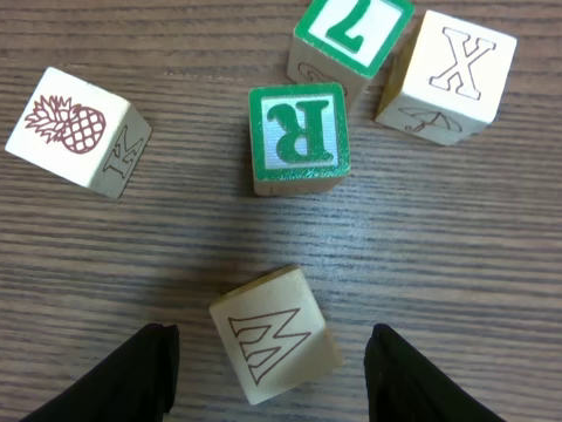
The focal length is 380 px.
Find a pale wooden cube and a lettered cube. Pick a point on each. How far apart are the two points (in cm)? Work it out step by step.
Pale wooden cube: at (82, 133), depth ≈ 11.7 cm
Lettered cube: at (451, 66), depth ≈ 11.7 cm
Difference in the image plane ≈ 11.6 cm
Depth difference = 11.7 − 11.7 = 0.0 cm
Straight-line distance = √(difference in the image plane² + depth difference²) = √(11.6² + 0.0²) = 11.6 cm
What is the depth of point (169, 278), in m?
0.14
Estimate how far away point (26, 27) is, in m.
0.16
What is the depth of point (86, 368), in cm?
14.1
